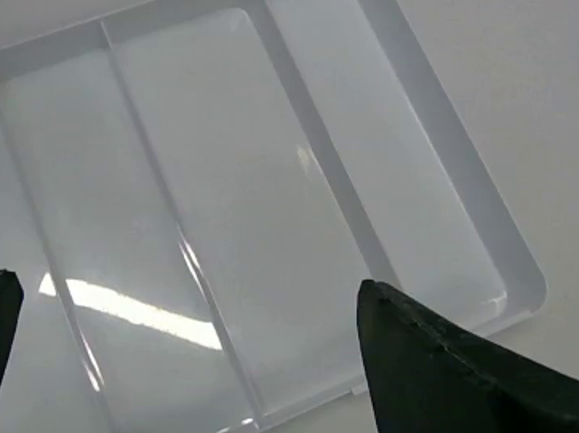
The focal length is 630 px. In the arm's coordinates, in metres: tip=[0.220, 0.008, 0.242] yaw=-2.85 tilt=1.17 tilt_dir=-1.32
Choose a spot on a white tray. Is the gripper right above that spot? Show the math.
White tray: at (189, 166)
Spot straight below the gripper: (163, 357)
Error right in the picture: about 0.014 m
Error up in the picture: about 0.120 m
Picture right, in the arm's axes = (cos(yaw), sin(yaw)) = (cos(-2.85), sin(-2.85)) = (-0.958, -0.287)
Picture up, in the arm's axes = (-sin(yaw), cos(yaw)) = (0.287, -0.958)
Move = error right * picture right + error up * picture up = 0.014 * (-0.958, -0.287) + 0.120 * (0.287, -0.958) = (0.021, -0.119) m
Goal = tip + move = (0.220, 0.008) + (0.021, -0.119) = (0.241, -0.111) m
Distance to move = sqrt(0.021^2 + (-0.119)^2) = 0.121 m
Lined up (within 0.02 m)? 0.121 >= 0.02, so no
